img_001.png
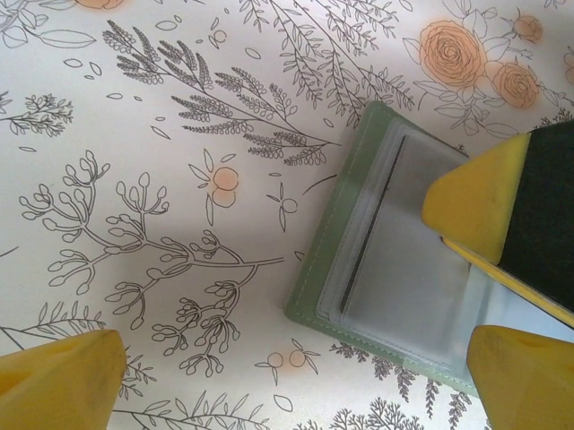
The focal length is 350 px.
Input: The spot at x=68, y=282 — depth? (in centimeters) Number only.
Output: 13.0
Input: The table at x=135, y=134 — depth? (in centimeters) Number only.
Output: 14.4
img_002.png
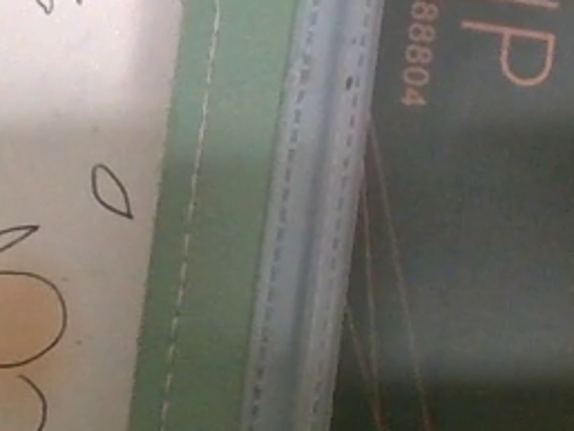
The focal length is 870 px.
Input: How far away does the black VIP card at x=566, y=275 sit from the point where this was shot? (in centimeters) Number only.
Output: 9.1
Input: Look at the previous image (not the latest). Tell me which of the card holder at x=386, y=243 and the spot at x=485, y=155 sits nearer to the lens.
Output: spot at x=485, y=155
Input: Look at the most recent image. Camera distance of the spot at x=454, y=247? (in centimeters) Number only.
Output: 9.2
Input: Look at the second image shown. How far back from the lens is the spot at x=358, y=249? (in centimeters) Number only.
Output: 9.4
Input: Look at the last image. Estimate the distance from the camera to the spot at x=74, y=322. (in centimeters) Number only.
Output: 10.2
